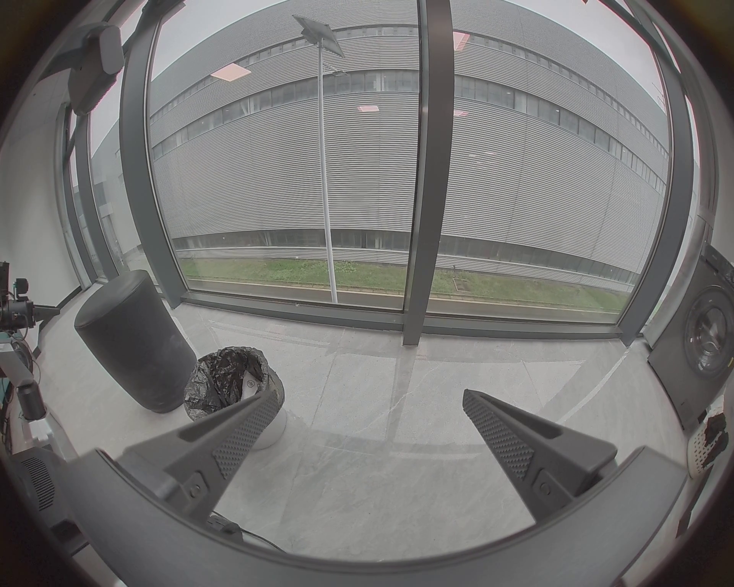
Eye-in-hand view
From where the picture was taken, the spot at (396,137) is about 53cm away.
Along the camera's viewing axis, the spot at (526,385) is 58cm out.
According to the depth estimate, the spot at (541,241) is 62cm from the camera.
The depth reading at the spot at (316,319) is 89cm.
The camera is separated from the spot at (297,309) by 91cm.
